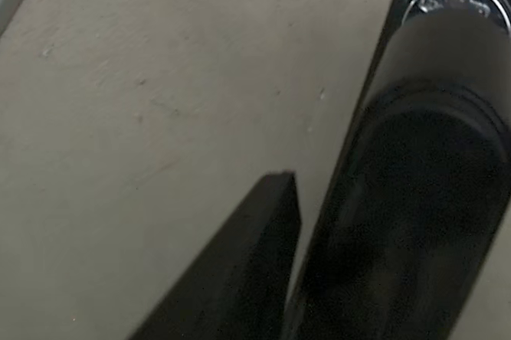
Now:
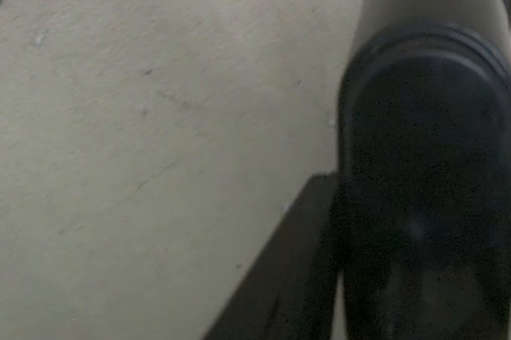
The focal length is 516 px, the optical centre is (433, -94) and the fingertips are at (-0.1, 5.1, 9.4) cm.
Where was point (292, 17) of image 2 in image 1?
[270, 32]
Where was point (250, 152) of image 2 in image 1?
[235, 155]
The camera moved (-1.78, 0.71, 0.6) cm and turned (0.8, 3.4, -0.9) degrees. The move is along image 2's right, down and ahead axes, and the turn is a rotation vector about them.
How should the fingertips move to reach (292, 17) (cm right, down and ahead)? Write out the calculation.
Same point in image 1: (270, 32)
Lens distortion: small
Without the rotation = (270, 32) rotated by (-0.8, -3.4, 0.9) degrees = (233, 40)
Parallax in x = 233 - 292 = -59 px
Pixels from centre = 233 - 433 = -200 px
Depth = (focal length * move right - pixels from centre * move ahead) / parallax = (516 * (-1.78) - (-200) * 0.6) / (-59) = (-918.48 - (-120)) / (-59) = -798.48 / (-59) = 13.5 cm
Right of the camera ~ -3.7 cm
Down from the camera ~ 2.7 cm
Offset = (right, down, depth) - fingertips = (-3.7, 2.7, 13.5) - (-0.1, 5.1, 9.4) = (-3.6, -2.4, 4.1) cm
Would the fingertips close on that exact spot? no
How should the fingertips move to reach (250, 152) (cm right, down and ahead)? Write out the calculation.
Same point in image 1: (235, 155)
Lens distortion: small
Without the rotation = (235, 155) rotated by (-0.8, -3.4, 0.9) degrees = (193, 167)
Parallax in x = 193 - 250 = -57 px
Pixels from centre = 193 - 433 = -240 px
Depth = (focal length * move right - pixels from centre * move ahead) / parallax = (516 * (-1.78) - (-240) * 0.6) / (-57) = (-918.48 - (-144)) / (-57) = -774.48 / (-57) = 13.6 cm
Right of the camera ~ -4.8 cm
Down from the camera ~ 6.1 cm
Offset = (right, down, depth) - fingertips = (-4.8, 6.1, 13.6) - (-0.1, 5.1, 9.4) = (-4.7, 1.0, 4.2) cm
Would the fingertips close on that exact spot? no
